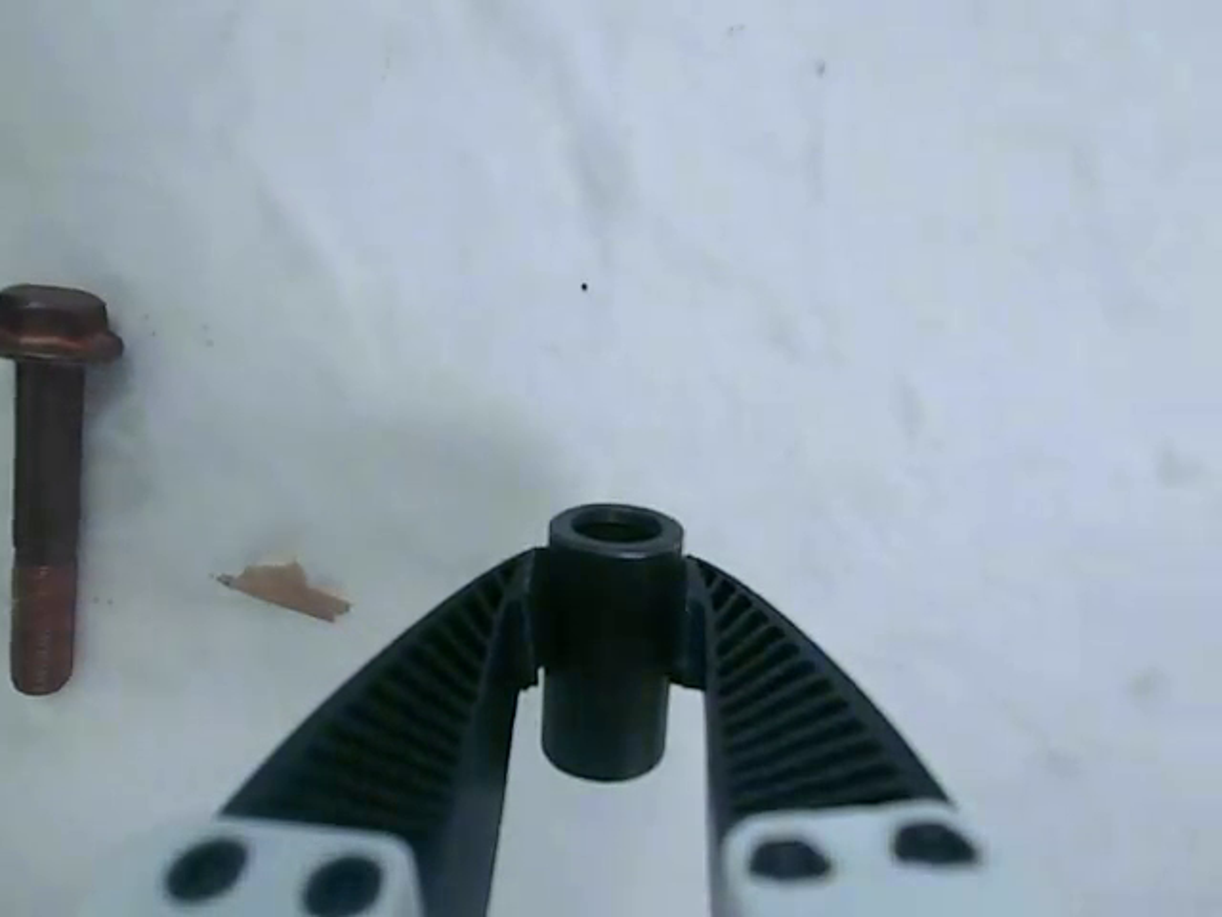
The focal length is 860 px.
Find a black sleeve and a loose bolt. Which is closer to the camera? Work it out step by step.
Black sleeve: pixel (613, 660), depth: about 12.2 cm
Loose bolt: pixel (44, 488), depth: about 15.6 cm
Comparison: 12.2 < 15.6
Closer to the camera: black sleeve
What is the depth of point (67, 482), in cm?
15.8
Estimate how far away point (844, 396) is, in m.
0.166
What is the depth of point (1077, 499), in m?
0.172
